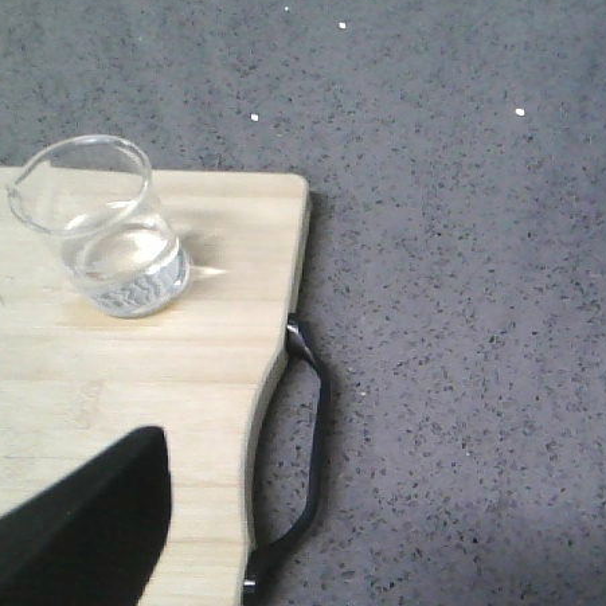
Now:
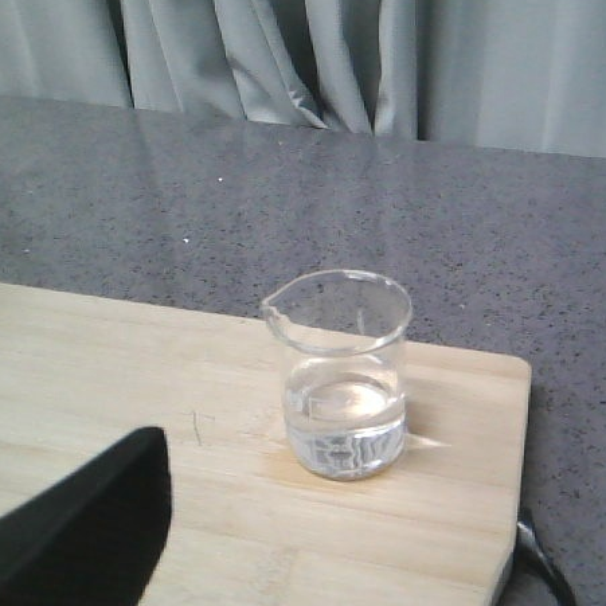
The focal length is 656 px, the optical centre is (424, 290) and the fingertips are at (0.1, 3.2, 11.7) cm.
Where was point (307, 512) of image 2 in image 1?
[107, 349]
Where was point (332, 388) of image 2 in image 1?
[110, 241]
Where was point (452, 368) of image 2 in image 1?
[233, 195]
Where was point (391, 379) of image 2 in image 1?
[161, 223]
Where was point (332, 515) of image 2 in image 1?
[129, 348]
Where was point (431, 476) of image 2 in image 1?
[214, 301]
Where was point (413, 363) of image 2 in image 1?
[197, 195]
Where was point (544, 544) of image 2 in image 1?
[317, 336]
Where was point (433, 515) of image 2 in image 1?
[214, 334]
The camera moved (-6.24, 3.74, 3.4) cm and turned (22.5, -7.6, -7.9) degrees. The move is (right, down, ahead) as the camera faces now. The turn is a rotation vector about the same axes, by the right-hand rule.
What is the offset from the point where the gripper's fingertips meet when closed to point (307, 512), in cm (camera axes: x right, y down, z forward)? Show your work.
Match in image 1: (107, 349)
Lens distortion: small
Without the rotation = (107, 349) rotated by (-22.5, 7.6, 7.9) degrees = (159, 578)
Shift in x = 159 - 307 = -148 px
Pixels from centre = 159 - 424 = -265 px
Depth = (focal length * move right - pixels from centre * move ahead) / shift = (656 * (-6.24) - (-265) * 3.4) / (-148) = (-4093.44 - (-901)) / (-148) = -3192.44 / (-148) = 21.6 cm
Right of the camera = (x - centre x) * depth / focal length = (307 - 424) * 21.6 / 656 = -3.9 cm
Down from the camera = (y - centre y) * depth / focal length = (512 - 290) * 21.6 / 656 = 7.3 cm
From the fingertips = (right, down, depth) - fingertips = (-3.9, 7.3, 21.6) - (0.1, 3.2, 11.7) = (-4.0, 4.1, 9.9) cm
Is that point where the fingertips would close? no
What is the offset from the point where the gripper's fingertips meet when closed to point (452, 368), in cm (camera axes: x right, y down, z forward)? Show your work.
Match in image 1: (233, 195)
Lens distortion: small
Without the rotation = (233, 195) rotated by (-22.5, 7.6, 7.9) degrees = (320, 436)
Shift in x = 320 - 452 = -132 px
Pixels from centre = 320 - 424 = -104 px
Depth = (focal length * move right - pixels from centre * move ahead) / shift = (656 * (-6.24) - (-104) * 3.4) / (-132) = (-4093.44 - (-353.6)) / (-132) = -3739.84 / (-132) = 28.3 cm
Right of the camera = (x - centre x) * depth / focal length = (452 - 424) * 28.3 / 656 = 1.2 cm
Down from the camera = (y - centre y) * depth / focal length = (368 - 290) * 28.3 / 656 = 3.4 cm
From the fingertips = (right, down, depth) - fingertips = (1.2, 3.4, 28.3) - (0.1, 3.2, 11.7) = (1.1, 0.2, 16.6) cm
Is that point where the fingertips would close? no
